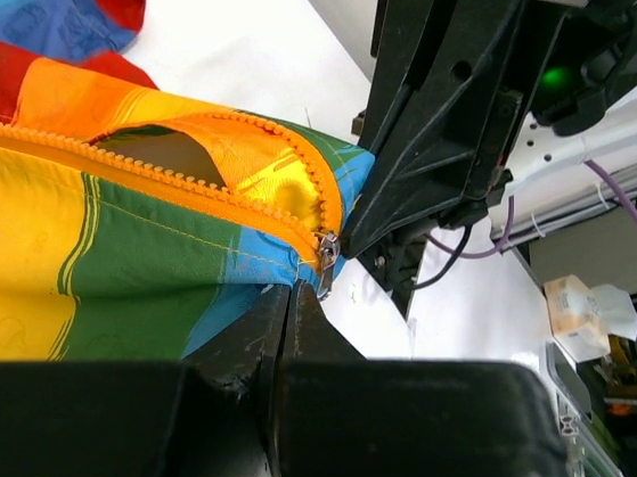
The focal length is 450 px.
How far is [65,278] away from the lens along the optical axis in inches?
5.41

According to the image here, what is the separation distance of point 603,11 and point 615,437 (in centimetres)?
453.2

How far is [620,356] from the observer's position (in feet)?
13.821

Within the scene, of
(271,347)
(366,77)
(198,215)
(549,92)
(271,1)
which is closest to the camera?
(271,347)

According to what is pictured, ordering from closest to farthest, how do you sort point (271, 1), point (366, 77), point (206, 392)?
point (206, 392), point (271, 1), point (366, 77)

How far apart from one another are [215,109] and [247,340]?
0.101 m

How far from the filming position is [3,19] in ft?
0.922

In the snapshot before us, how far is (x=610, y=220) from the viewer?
3.469 meters

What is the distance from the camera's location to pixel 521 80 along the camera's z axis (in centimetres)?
19.3

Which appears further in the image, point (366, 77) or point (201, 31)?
point (366, 77)

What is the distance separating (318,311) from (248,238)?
3.4 cm

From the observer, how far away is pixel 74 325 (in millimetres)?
145

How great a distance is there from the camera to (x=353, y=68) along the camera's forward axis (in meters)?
0.703

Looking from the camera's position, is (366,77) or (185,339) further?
(366,77)

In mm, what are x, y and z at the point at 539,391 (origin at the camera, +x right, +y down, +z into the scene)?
(16, 11, 33)

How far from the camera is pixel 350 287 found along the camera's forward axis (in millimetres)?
453

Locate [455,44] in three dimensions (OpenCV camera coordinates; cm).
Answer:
(5.1, -7.2, 16.7)

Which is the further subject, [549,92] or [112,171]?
[549,92]

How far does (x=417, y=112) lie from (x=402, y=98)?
1.0 cm

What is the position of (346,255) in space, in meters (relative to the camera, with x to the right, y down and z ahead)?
(0.011, 0.007, 0.171)

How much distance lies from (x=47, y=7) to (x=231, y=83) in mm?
185

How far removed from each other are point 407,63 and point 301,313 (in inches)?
4.50

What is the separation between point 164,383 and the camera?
3.6cm
